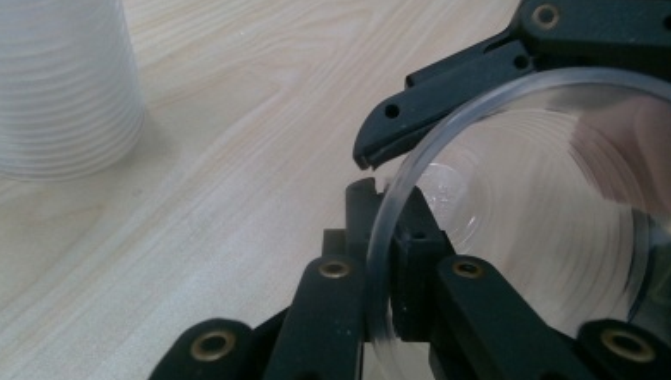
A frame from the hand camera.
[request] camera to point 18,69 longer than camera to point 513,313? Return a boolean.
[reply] True
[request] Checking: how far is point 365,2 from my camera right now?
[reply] 29.9 centimeters
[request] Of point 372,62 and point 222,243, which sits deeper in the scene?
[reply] Point 372,62
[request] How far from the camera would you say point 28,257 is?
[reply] 14.2 centimeters
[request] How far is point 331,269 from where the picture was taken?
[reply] 7.4 centimeters
